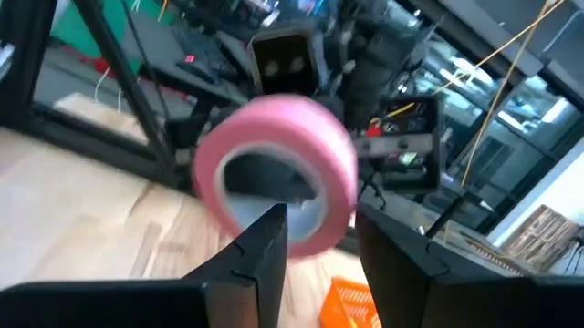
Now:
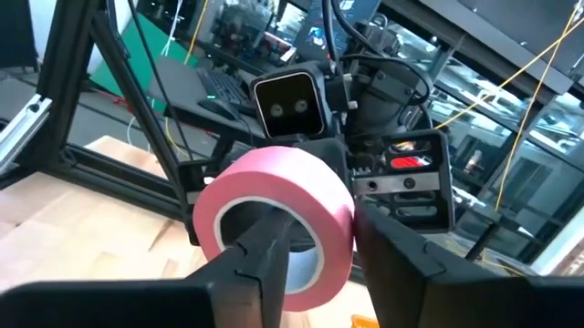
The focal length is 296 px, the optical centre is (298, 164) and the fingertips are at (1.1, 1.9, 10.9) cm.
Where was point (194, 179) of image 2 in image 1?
[181, 138]
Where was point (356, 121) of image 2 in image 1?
[349, 85]
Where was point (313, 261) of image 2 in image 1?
[316, 211]
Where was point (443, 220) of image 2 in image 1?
[431, 181]
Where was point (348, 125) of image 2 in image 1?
[342, 87]
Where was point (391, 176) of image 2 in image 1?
[385, 137]
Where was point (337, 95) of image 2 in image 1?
[333, 56]
